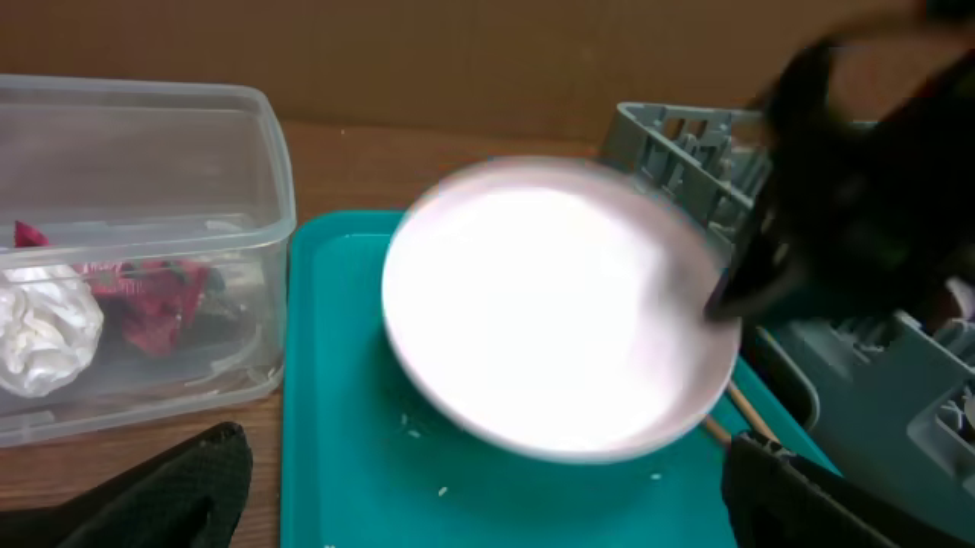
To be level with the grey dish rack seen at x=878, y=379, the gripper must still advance 0.155 meters.
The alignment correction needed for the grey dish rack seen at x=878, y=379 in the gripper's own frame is 0.223 meters to the right and 0.105 meters down.
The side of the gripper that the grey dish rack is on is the right.
